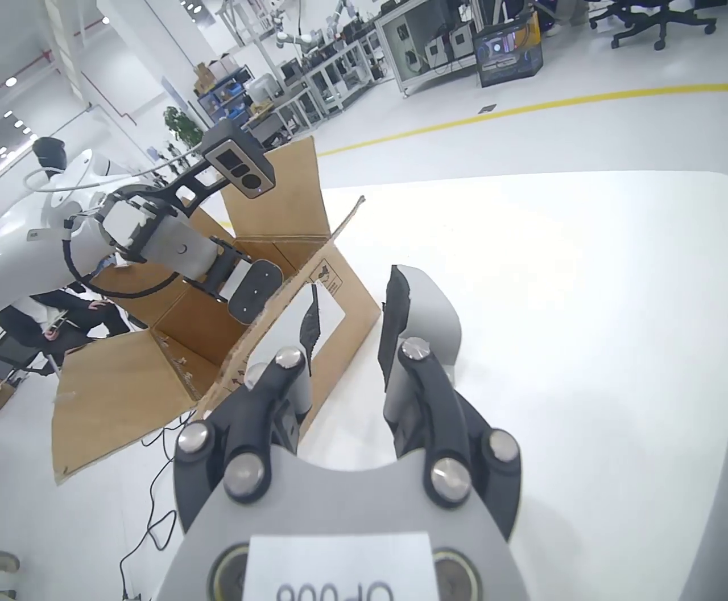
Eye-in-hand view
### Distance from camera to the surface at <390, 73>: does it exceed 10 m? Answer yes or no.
no

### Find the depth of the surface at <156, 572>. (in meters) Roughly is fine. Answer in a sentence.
The range from the camera to the surface at <156, 572> is 0.97 m.

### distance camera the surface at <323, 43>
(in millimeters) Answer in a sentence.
Relative to the camera, the surface at <323, 43> sits at a depth of 4281 mm.

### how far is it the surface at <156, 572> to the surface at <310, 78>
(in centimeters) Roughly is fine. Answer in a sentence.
The distance of the surface at <156, 572> from the surface at <310, 78> is about 576 cm.

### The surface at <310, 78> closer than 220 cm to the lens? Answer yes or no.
no

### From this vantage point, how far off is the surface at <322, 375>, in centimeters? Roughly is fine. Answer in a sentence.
Relative to the camera, the surface at <322, 375> sits at a depth of 37 cm.

